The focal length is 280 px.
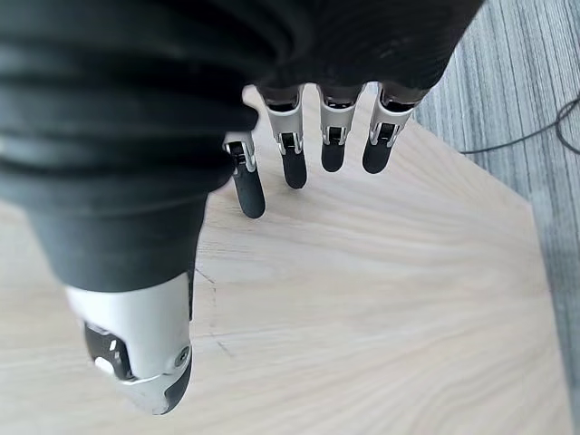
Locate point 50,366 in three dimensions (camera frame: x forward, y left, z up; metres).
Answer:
(0.135, 0.108, -0.064)

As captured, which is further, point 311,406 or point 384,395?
point 384,395

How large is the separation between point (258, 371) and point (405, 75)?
0.587 feet

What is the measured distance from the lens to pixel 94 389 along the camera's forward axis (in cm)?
14.3

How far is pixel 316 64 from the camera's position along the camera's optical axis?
70mm

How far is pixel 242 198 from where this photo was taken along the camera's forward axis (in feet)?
0.589

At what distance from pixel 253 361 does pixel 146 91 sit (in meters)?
0.177

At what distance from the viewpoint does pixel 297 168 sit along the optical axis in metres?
0.192

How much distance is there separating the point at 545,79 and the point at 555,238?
0.346m

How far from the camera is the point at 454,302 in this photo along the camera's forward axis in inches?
13.71

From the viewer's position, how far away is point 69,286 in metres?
0.065

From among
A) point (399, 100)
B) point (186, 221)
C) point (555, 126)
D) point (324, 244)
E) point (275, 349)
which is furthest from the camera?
point (555, 126)

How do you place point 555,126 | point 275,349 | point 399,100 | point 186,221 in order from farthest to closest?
point 555,126 → point 275,349 → point 399,100 → point 186,221

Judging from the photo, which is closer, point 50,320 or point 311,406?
point 50,320

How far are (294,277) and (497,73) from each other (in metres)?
0.807

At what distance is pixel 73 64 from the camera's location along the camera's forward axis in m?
0.040

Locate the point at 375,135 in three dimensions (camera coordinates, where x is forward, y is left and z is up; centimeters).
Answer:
(16.7, -5.7, 5.6)

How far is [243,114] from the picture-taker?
61mm

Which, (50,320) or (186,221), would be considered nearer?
(186,221)

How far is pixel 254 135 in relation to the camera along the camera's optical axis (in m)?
0.217

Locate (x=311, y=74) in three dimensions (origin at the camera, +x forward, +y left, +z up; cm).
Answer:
(7.4, -0.9, 4.0)

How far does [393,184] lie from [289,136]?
19.1 cm
